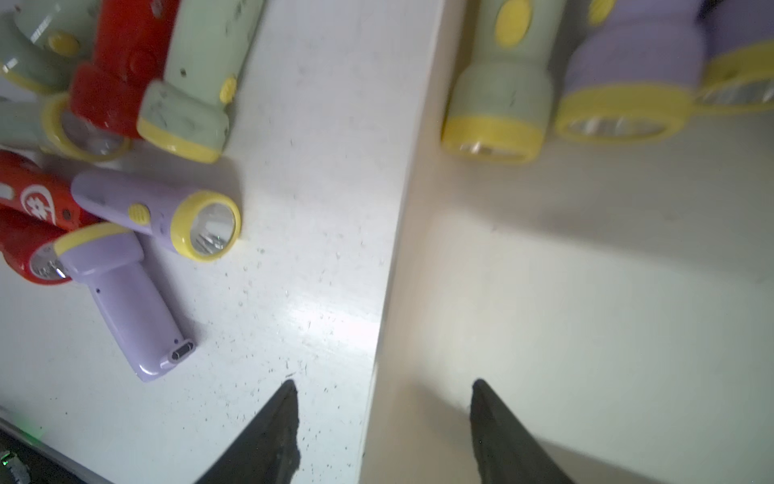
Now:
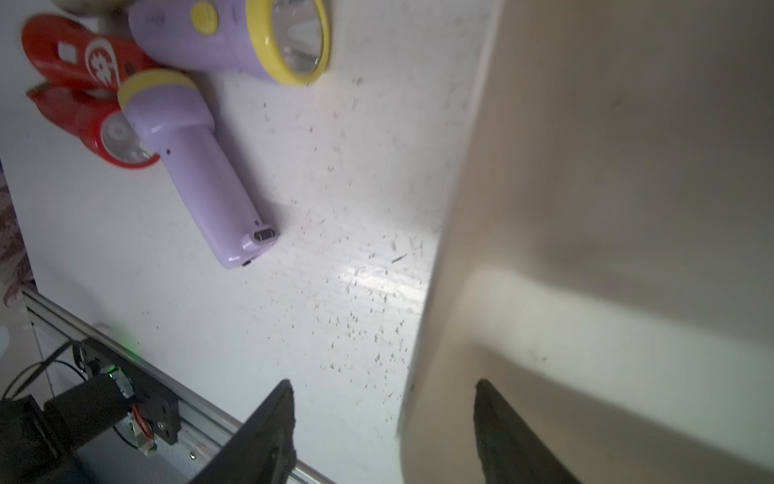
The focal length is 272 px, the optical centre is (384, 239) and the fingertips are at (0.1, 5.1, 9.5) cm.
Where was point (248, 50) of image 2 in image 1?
[169, 245]
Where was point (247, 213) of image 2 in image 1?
[167, 335]
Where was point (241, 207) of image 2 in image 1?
[162, 330]
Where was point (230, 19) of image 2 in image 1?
[157, 226]
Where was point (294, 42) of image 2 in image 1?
[208, 232]
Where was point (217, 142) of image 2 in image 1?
[144, 271]
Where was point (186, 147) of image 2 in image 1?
[114, 286]
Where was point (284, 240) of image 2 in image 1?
[201, 350]
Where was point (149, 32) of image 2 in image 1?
[89, 203]
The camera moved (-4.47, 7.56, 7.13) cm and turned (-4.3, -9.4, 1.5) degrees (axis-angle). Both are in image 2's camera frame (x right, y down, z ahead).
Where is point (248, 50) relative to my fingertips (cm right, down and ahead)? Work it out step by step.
In image 1: (169, 245)
Lens distortion: small
With the camera's turn undone = (169, 245) rotated by (4.3, 9.4, -1.5) degrees = (234, 229)
Parallax in y = 229 - 50 = 179 px
Pixels from centre = 229 - 239 = -10 px
Depth = (focal length × move down - pixels from centre × move ahead) / parallax = (272 × 7.56 - (-10) × 7.13) / 179 = (2056.32 - (-71.3)) / 179 = 2127.62 / 179 = 11.9 cm
Right of the camera ≈ -6.0 cm
Down from the camera ≈ -7.7 cm
From the fingertips = (right, down, depth) - fingertips = (-6.0, -7.7, 11.9) - (0.1, 5.1, 9.5) = (-6.1, -12.8, 2.4) cm
Between the fingers? no
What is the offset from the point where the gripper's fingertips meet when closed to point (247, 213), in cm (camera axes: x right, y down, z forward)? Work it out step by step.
In image 1: (167, 335)
Lens distortion: small, but non-square pixels can throw off triangulation
Depth by eye ≈ 18.2 cm
Right of the camera = (x - centre x) × depth / focal length = (247 - 384) × 18.2 / 272 = -9.2 cm
Down from the camera = (y - centre y) × depth / focal length = (213 - 239) × 18.2 / 272 = -1.7 cm
From the fingertips = (right, down, depth) - fingertips = (-9.2, -1.7, 18.2) - (0.1, 5.1, 9.5) = (-9.3, -6.8, 8.7) cm
Between the fingers? no
